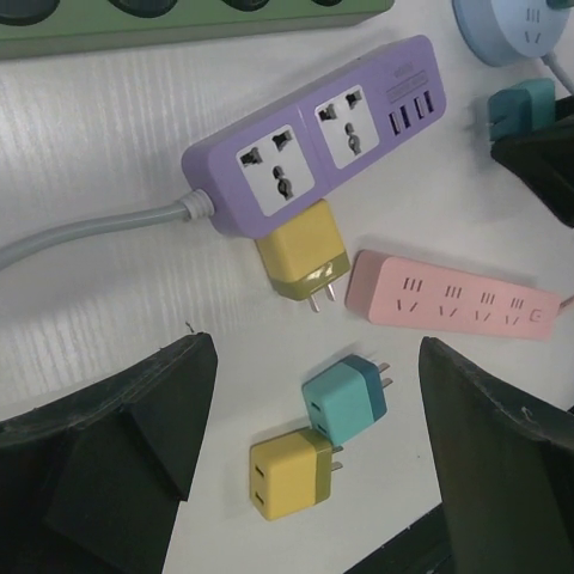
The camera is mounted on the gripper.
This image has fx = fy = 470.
Horizontal move in the image needed to bring the pink power strip to the yellow plug located at x=304, y=254: left.
As viewed by the camera, the teal plug located at x=343, y=397 sits, relative to the gripper fingers, on the right.
The way the pink power strip must go, vertically in the frame, to land at the teal plug located at x=343, y=397 is down.
